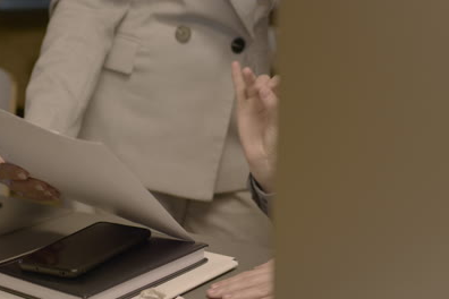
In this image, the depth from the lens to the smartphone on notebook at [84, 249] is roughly 1.31 meters.
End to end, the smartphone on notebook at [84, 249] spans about 0.14 meters.
